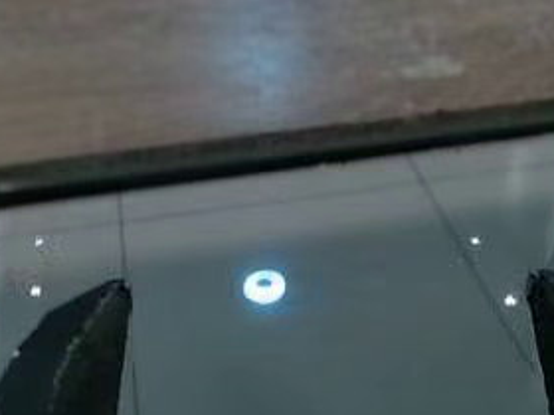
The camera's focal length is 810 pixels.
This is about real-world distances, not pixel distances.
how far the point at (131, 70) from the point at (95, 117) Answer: 0.042 metres
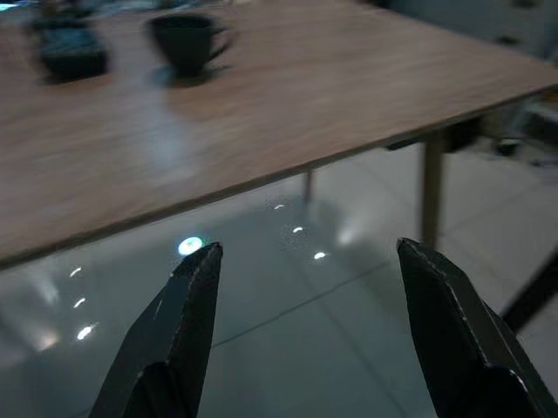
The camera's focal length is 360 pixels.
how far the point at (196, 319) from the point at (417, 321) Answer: 0.056 metres
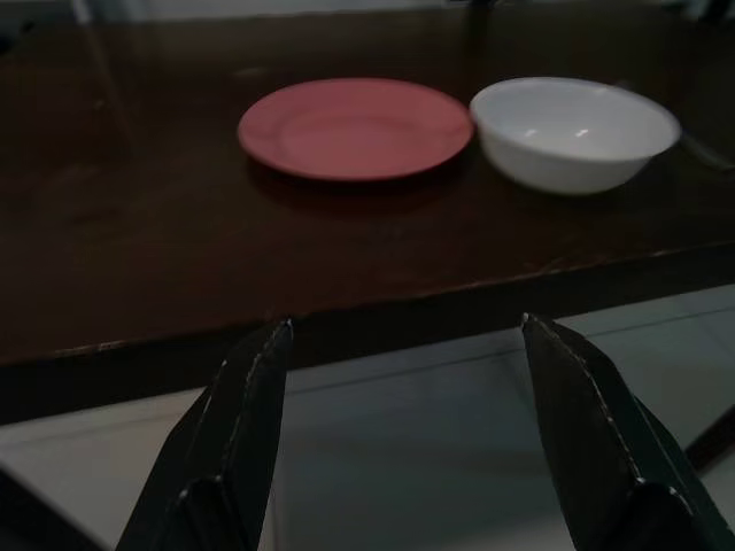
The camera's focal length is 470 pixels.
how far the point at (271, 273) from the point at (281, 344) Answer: 0.181 metres
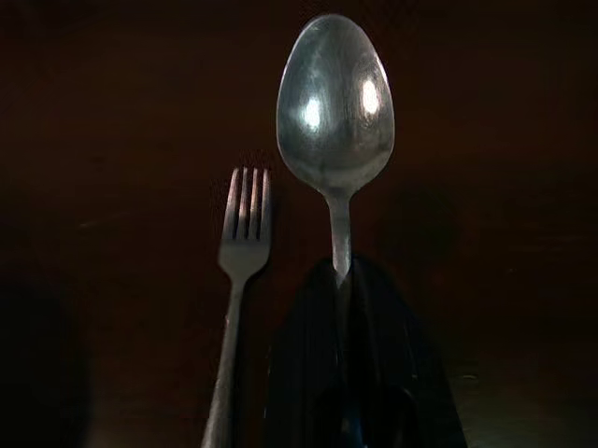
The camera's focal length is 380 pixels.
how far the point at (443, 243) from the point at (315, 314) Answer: 0.100 metres
